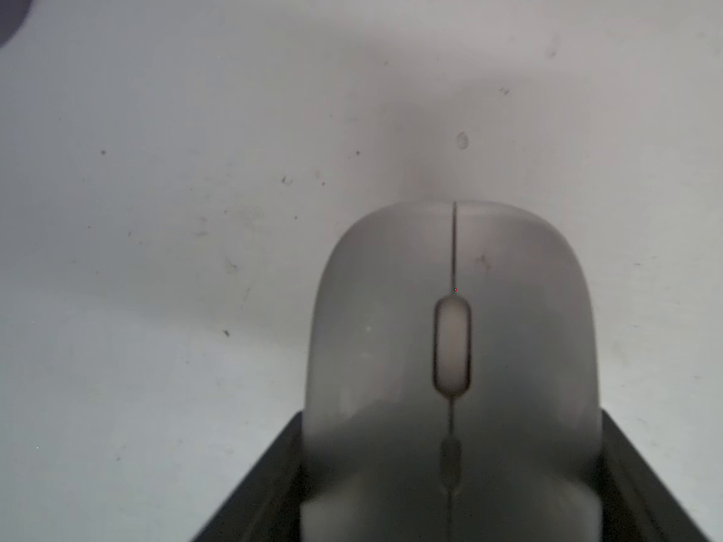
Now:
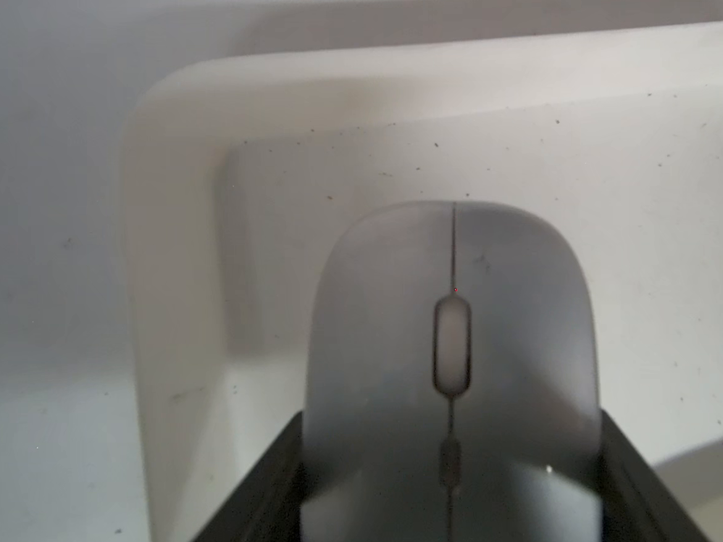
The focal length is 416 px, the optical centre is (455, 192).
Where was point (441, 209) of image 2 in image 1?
moved
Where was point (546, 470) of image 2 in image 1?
moved
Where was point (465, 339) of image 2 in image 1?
moved
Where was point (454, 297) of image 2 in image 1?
moved
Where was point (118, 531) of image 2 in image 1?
out of view
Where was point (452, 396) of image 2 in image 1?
moved
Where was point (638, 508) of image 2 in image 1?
on the gripper
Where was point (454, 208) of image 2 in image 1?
moved
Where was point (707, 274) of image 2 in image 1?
out of view
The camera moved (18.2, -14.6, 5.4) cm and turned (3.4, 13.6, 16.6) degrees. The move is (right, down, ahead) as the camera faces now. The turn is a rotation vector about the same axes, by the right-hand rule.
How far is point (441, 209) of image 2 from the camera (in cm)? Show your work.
Same point in image 1: it moved, so can't triangulate
Depth by eye ≈ 7.4 cm
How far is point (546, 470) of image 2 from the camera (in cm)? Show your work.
Same point in image 1: it moved, so can't triangulate
Depth by eye ≈ 6.5 cm
